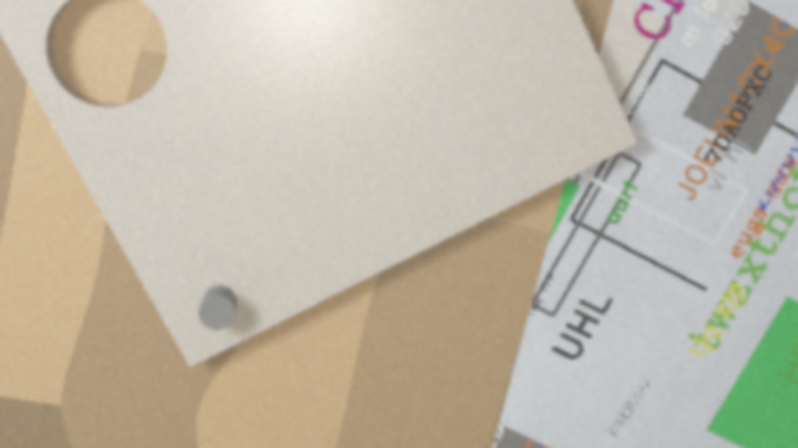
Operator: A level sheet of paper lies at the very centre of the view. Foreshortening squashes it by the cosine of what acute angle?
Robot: Around 15°
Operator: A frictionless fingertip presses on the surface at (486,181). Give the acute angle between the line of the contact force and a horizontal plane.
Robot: Around 90°
